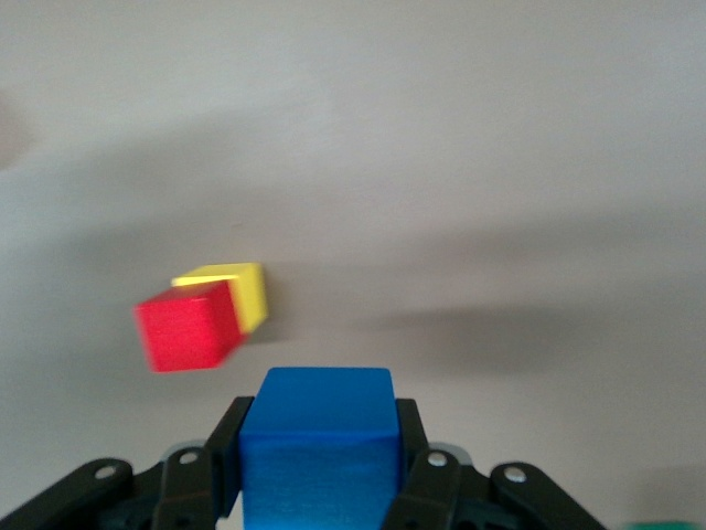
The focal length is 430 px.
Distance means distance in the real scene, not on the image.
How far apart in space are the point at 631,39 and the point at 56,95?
0.45 m

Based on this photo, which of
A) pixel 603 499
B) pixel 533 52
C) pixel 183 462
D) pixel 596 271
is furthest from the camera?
pixel 603 499

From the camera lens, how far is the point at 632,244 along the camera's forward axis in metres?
0.32

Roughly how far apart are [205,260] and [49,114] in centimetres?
18.2

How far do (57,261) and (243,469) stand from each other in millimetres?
364

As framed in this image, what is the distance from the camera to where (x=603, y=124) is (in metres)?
0.30

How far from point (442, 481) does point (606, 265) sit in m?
0.28

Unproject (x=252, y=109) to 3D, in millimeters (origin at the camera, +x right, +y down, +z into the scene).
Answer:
(-82, -124, 338)

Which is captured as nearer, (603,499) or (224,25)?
(224,25)

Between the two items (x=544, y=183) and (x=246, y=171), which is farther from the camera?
(x=246, y=171)

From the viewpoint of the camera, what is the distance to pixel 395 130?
1.068ft

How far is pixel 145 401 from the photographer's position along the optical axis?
0.41 metres

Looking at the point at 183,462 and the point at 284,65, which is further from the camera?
the point at 284,65

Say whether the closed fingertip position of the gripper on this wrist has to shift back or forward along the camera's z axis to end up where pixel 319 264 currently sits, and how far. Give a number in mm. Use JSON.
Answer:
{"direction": "forward", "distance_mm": 193}

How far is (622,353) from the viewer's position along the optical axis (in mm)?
336

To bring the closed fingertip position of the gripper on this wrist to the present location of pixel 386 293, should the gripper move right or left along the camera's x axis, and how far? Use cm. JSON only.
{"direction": "right", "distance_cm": 3.6}

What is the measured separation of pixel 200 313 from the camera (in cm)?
26.9

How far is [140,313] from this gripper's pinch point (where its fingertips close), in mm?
171

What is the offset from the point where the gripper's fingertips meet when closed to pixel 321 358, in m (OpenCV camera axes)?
(-0.019, 0.020, 0.211)

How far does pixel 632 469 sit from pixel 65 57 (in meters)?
0.58

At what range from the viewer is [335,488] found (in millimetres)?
127

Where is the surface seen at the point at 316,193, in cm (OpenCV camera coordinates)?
(-3.2, -5.9, 34.4)

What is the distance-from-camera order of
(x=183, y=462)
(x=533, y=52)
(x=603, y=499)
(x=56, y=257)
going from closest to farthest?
(x=183, y=462)
(x=533, y=52)
(x=603, y=499)
(x=56, y=257)

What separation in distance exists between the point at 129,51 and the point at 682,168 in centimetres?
43.1

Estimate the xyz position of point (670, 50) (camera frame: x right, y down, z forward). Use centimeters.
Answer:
(21.5, -14.8, 28.9)

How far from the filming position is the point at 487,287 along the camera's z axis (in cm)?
34.1

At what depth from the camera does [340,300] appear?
1.184 ft
